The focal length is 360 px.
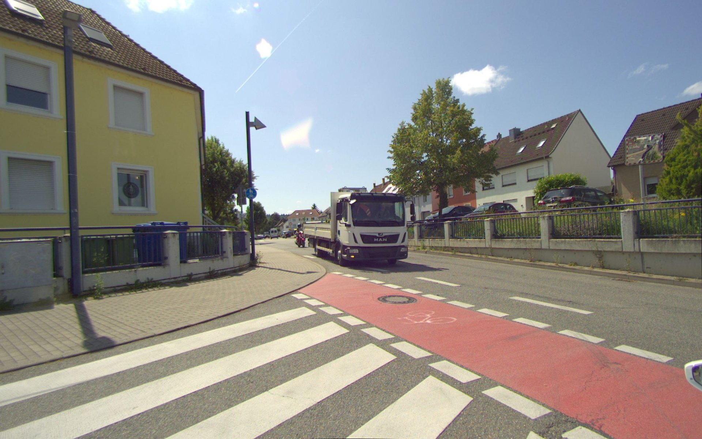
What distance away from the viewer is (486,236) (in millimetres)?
14986

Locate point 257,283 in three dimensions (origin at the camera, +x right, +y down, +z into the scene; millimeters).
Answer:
(-2337, 1424, 8744)

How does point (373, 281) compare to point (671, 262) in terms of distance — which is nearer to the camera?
point (373, 281)

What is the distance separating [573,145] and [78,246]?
139ft

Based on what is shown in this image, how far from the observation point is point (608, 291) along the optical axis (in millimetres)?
7867

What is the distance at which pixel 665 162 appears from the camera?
73.2 ft

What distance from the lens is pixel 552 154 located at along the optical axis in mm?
36282

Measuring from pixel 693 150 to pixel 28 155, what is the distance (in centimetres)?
3142

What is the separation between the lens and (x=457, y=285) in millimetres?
8269

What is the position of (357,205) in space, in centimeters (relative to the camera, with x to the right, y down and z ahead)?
(15, -61, 1373)

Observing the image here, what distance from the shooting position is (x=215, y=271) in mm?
10623

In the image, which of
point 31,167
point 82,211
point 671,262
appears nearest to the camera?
point 671,262

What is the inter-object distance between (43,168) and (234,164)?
33.6 metres

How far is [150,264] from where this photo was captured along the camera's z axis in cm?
876

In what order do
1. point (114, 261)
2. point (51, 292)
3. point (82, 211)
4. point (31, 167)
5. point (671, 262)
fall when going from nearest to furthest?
1. point (51, 292)
2. point (114, 261)
3. point (671, 262)
4. point (31, 167)
5. point (82, 211)

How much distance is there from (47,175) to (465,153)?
17735mm

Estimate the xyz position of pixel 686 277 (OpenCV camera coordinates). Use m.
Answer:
(8.36, 1.34, 9.05)

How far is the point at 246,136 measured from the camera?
13.6 m

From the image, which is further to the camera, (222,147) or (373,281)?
(222,147)

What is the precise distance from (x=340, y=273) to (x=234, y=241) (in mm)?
4323

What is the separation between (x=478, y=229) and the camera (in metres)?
15.7

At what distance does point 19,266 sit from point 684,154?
2963cm

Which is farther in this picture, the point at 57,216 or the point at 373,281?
the point at 57,216
